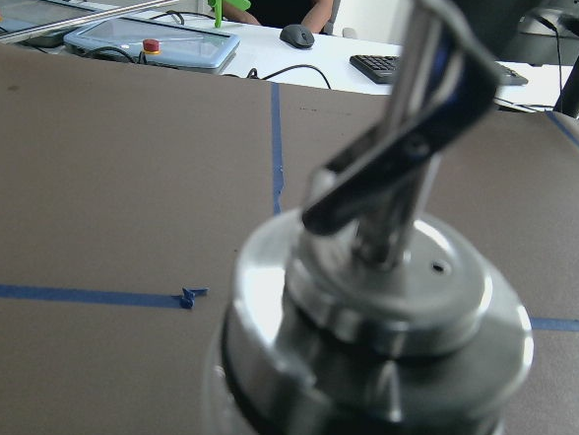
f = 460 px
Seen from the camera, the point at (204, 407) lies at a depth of 23 centimeters.
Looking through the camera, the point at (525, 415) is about 26 centimeters away.
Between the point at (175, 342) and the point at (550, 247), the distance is 33 centimeters.
